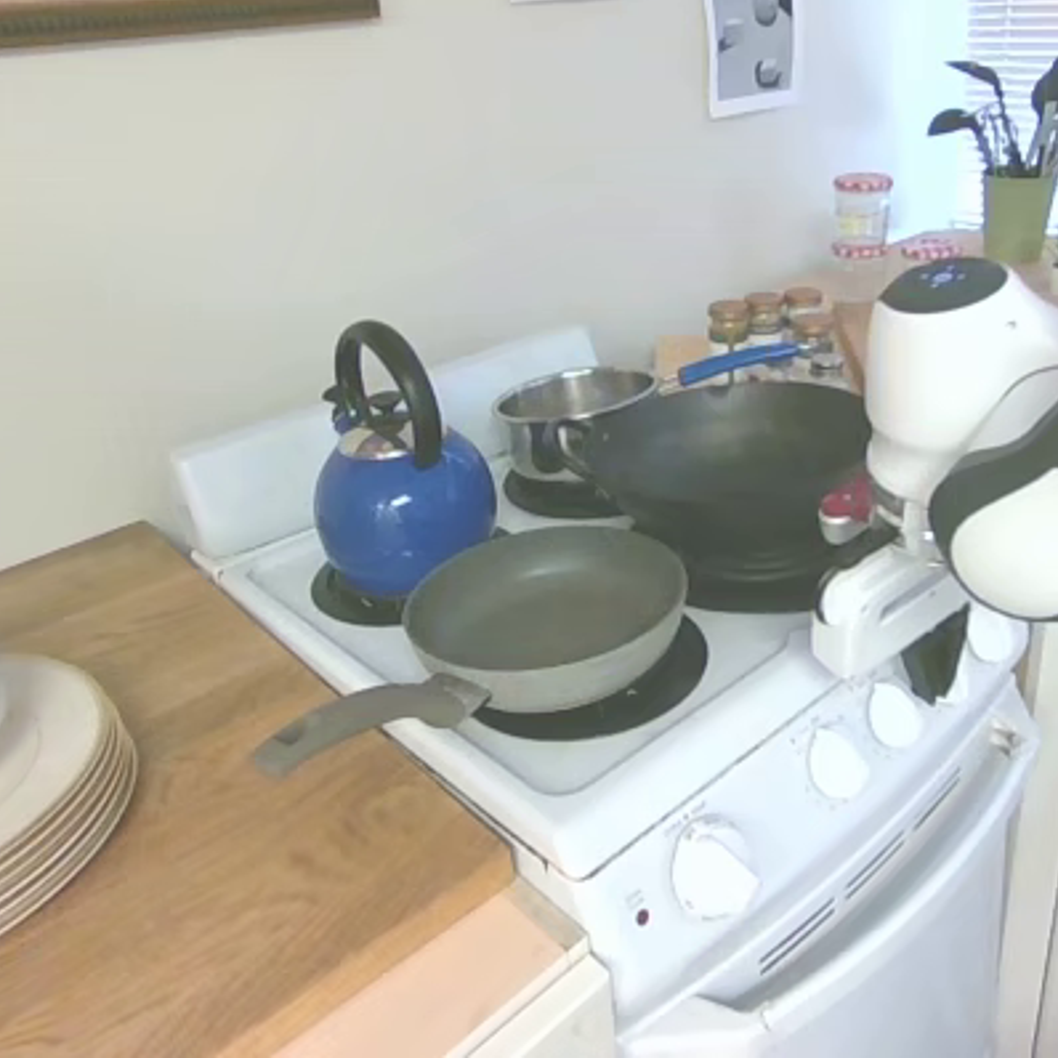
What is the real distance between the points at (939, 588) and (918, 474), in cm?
10.9
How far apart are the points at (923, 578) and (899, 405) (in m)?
0.141
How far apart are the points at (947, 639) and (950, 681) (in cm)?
4.8
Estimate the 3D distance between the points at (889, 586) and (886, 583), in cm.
0.3
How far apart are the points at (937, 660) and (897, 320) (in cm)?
28.7
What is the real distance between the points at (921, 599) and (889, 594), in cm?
3.7
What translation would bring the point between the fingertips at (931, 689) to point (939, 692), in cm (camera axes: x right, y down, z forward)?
0.1, -0.2, -1.6
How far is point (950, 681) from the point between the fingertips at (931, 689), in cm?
1.9
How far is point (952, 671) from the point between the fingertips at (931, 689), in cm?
2.8
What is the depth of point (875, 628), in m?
0.661
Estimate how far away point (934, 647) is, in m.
0.726
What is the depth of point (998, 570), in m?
0.500
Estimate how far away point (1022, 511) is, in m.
0.483
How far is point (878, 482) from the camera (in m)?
0.646
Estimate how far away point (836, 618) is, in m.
0.650
